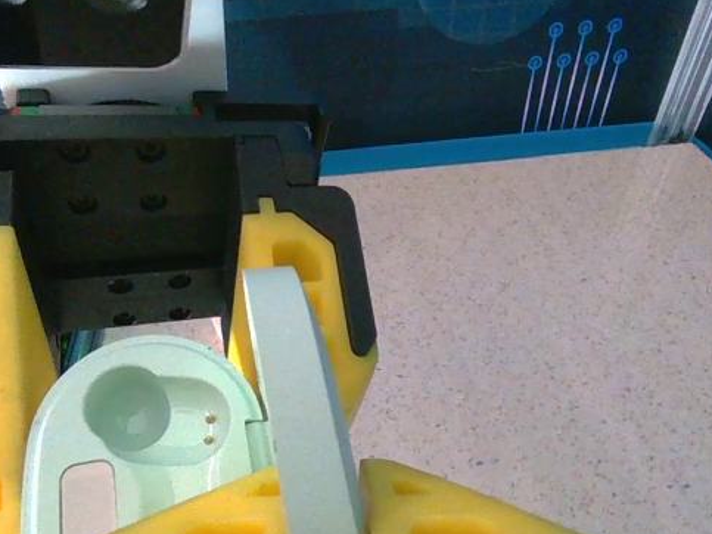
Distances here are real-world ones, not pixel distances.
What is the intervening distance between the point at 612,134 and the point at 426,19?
313 mm

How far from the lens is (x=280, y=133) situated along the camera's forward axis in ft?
0.45

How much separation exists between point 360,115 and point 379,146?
0.05 metres

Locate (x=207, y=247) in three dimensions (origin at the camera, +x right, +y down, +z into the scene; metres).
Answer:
(-0.040, -0.005, 0.152)

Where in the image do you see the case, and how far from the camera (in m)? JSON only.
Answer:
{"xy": [137, 424], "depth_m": 0.101}

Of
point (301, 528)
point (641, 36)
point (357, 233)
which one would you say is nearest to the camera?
point (301, 528)

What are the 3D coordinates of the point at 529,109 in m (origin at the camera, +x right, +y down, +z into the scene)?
(0.230, -0.208, 0.777)

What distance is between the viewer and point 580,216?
643mm

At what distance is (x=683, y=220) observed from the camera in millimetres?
635

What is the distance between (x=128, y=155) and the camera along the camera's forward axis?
12.6 centimetres

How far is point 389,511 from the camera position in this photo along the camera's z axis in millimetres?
72

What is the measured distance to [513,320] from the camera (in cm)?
52.6

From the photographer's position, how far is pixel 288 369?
7.1cm

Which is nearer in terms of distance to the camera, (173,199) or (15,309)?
(15,309)

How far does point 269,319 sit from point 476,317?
47.1cm

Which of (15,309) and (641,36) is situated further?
(641,36)

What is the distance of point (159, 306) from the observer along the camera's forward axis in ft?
0.50

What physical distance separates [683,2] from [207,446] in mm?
819
